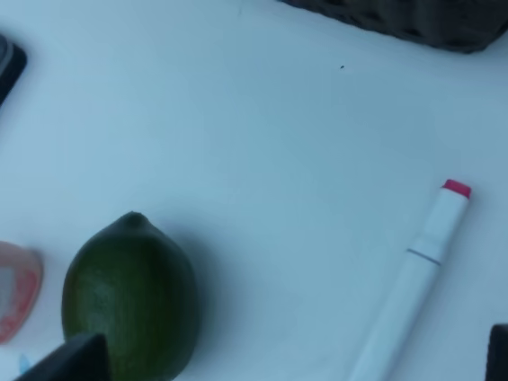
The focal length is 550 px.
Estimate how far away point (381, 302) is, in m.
0.247
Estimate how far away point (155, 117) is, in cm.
29.5
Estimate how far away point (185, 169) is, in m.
0.284
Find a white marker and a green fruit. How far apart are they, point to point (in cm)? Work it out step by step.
White marker: at (427, 252), depth ≈ 24.8 cm
Green fruit: at (129, 291), depth ≈ 22.7 cm
Difference in the image plane ≈ 12.9 cm
Depth difference = 24.8 − 22.7 = 2.1 cm
Total distance = √(difference in the image plane² + depth difference²) = √(12.9² + 2.1²) = 13.1 cm
